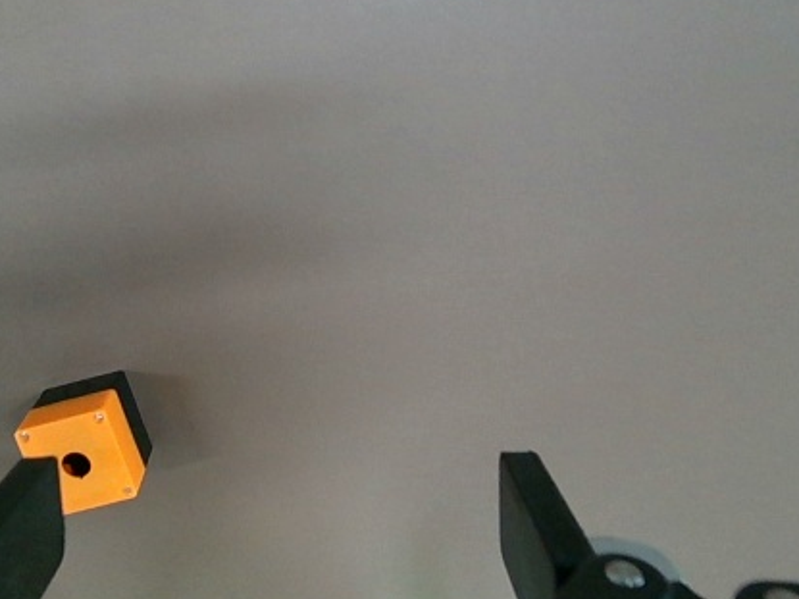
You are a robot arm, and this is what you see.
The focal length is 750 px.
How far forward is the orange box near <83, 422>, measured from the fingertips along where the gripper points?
It's 37.2 cm.

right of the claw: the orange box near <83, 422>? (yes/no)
no

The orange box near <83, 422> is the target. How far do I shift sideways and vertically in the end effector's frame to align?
Move 16.8 cm left and 15.4 cm down.

